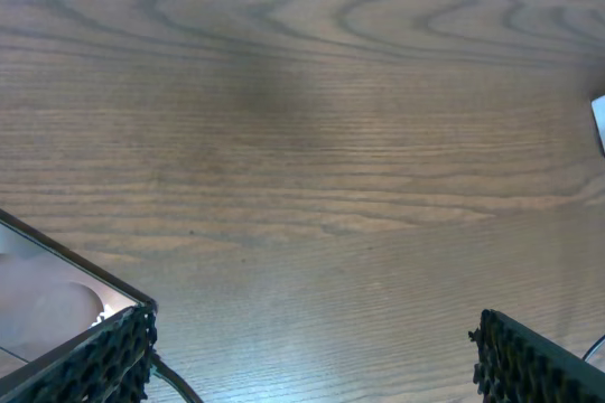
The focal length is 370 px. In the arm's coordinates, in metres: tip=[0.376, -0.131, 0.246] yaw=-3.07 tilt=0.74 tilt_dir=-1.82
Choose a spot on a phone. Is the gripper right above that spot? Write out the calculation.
Phone: at (43, 296)
Spot straight below the gripper: (244, 299)
Error right in the picture ≈ -0.157 m
Error up in the picture ≈ 0.001 m
Picture right, in the arm's axes = (cos(yaw), sin(yaw)) = (cos(-3.07), sin(-3.07)) = (-0.997, -0.072)
Picture up, in the arm's axes = (-sin(yaw), cos(yaw)) = (0.072, -0.997)
Move = error right * picture right + error up * picture up = -0.157 * (-0.997, -0.072) + 0.001 * (0.072, -0.997) = (0.157, 0.010) m
Goal = tip + move = (0.376, -0.131) + (0.157, 0.010) = (0.533, -0.121) m
Distance to move = sqrt(0.157^2 + 0.010^2) = 0.157 m
Lined up (within 0.02 m)? 0.157 >= 0.02, so no
